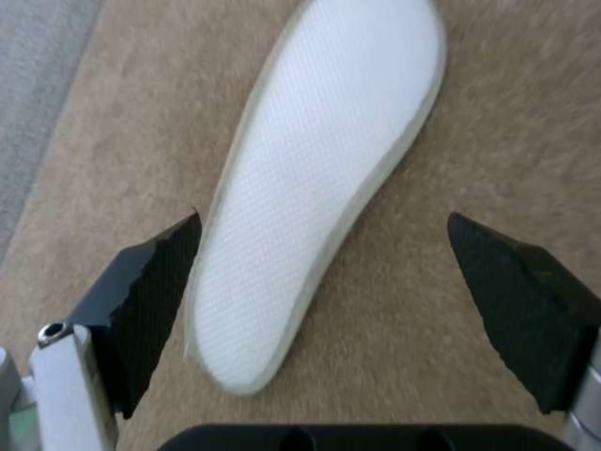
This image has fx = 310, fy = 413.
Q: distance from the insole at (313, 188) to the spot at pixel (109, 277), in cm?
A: 11 centimeters.
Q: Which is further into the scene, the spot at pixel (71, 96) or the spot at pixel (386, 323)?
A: The spot at pixel (71, 96).
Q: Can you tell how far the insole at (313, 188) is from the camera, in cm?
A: 17 centimeters.
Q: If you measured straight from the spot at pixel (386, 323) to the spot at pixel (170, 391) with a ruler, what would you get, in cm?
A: 15 centimeters.
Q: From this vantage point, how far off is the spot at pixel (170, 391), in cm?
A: 21 centimeters.
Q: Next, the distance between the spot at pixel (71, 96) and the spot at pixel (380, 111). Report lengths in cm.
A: 43 centimeters.
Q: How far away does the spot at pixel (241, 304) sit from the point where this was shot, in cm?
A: 17 centimeters.
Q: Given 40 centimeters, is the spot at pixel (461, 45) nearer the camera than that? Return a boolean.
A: True
